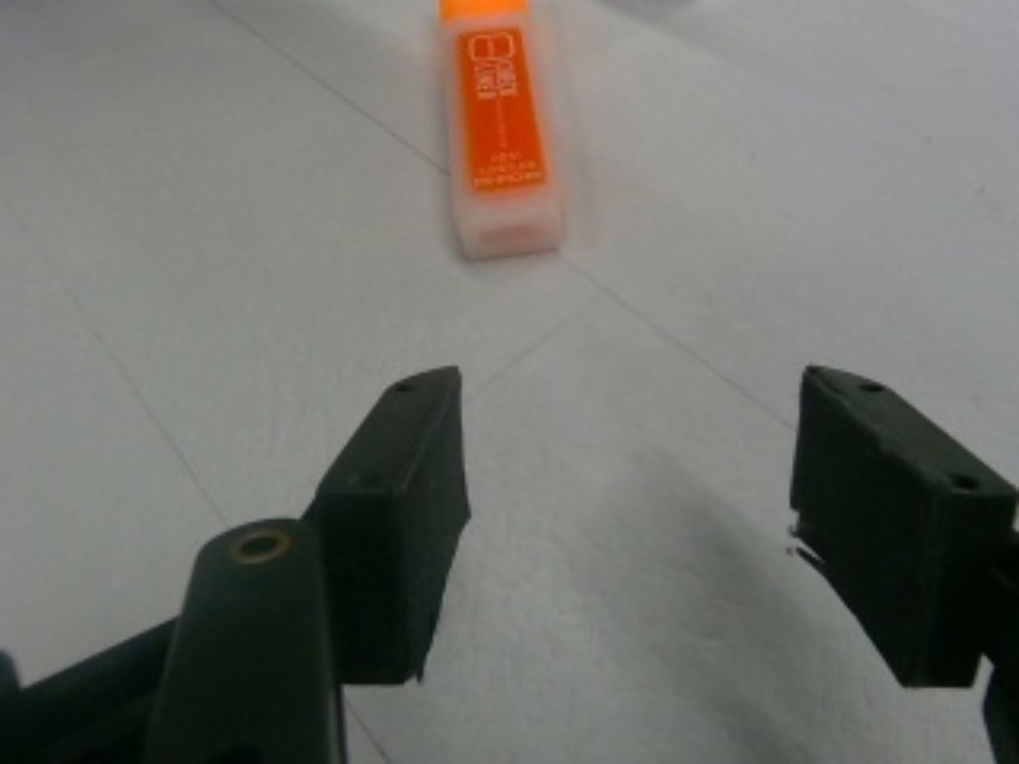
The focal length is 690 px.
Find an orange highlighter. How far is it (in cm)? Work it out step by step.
Location: (507, 195)
Endpoints: (450, 131), (538, 120)
Span in pixels = √((538 − 450)² + (131 − 120)²) = 89 px
Physical span ≈ 2.2 cm
Depth = focal length × physical span / span in pixels = 690 × 2.2 / 89 = 17.1 cm
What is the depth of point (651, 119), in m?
0.195
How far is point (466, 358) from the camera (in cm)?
15.3
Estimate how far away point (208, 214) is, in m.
0.184
